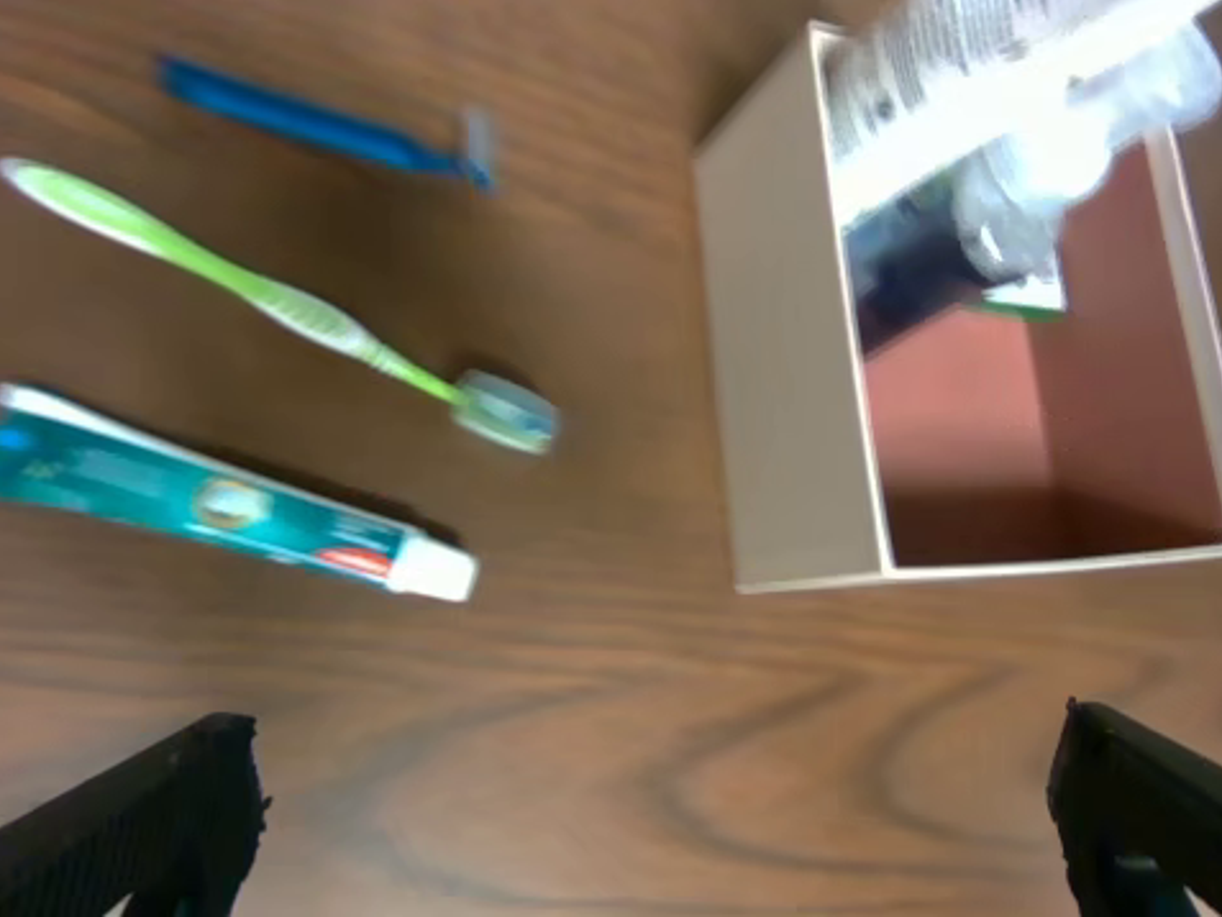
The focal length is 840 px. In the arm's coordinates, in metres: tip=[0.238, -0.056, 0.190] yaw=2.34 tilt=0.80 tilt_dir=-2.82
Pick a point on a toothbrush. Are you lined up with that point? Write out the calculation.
Toothbrush: pixel (505, 413)
Going straight down, the gripper lands at: (385, 696)
Gap right in the image ≈ 0.031 m
Gap up in the image ≈ 0.095 m
Image right, in the arm's axes = (cos(yaw), sin(yaw)) = (cos(2.34), sin(2.34)) = (-0.696, 0.718)
Image up, in the arm's axes = (-sin(yaw), cos(yaw)) = (-0.718, -0.696)
Move = gap right · image right + gap up · image up = 0.031 · (-0.696, 0.718) + 0.095 · (-0.718, -0.696) = (-0.090, -0.044) m
New position = tip + move = (0.238, -0.056) + (-0.090, -0.044) = (0.148, -0.100) m
Length of the move = √((-0.090)² + (-0.044)²) = 0.100 m
Lined up (within 0.02 m)? 0.100 ≥ 0.02, so no
